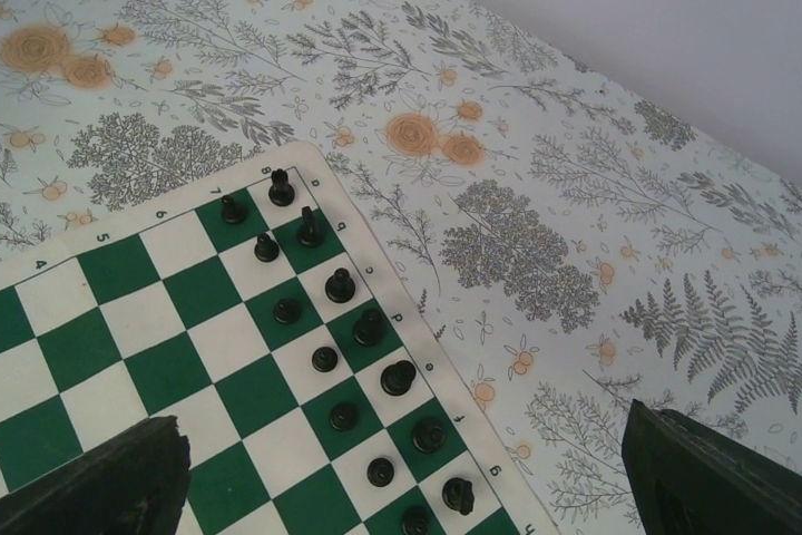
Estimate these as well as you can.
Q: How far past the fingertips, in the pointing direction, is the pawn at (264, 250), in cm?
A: About 20.8 cm.
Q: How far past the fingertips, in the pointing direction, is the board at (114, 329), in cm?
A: About 16.5 cm.
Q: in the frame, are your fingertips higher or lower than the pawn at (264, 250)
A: Lower.
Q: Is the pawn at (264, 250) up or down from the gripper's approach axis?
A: Down.
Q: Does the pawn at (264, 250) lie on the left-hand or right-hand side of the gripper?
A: Left.
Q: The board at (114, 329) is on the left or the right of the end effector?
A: Left.
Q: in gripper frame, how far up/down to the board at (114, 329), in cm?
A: 8.1 cm down.
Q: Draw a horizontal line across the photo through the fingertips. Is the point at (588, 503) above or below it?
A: Below.
